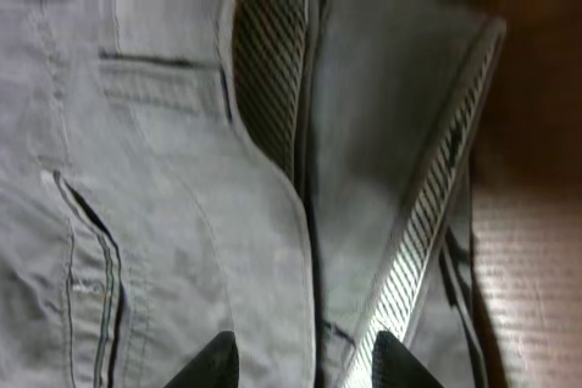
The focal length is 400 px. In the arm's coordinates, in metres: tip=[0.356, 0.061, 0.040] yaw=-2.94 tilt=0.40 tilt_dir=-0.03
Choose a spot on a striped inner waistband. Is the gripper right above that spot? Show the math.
Striped inner waistband: pixel (409, 281)
Where the gripper would land: (352, 289)
Error right in the picture ~ 0.017 m
Error up in the picture ~ 0.006 m
Picture right, in the arm's axes = (cos(yaw), sin(yaw)) = (cos(-2.94), sin(-2.94)) = (-0.980, -0.200)
Picture up, in the arm's axes = (-sin(yaw), cos(yaw)) = (0.200, -0.980)
Move = error right * picture right + error up * picture up = 0.017 * (-0.980, -0.200) + 0.006 * (0.200, -0.980) = (-0.015, -0.009) m
Goal = tip + move = (0.356, 0.061) + (-0.015, -0.009) = (0.341, 0.052) m
Length of the move = sqrt((-0.015)**2 + (-0.009)**2) = 0.017 m
Lined up (within 0.02 m)? 0.017 < 0.02, so yes
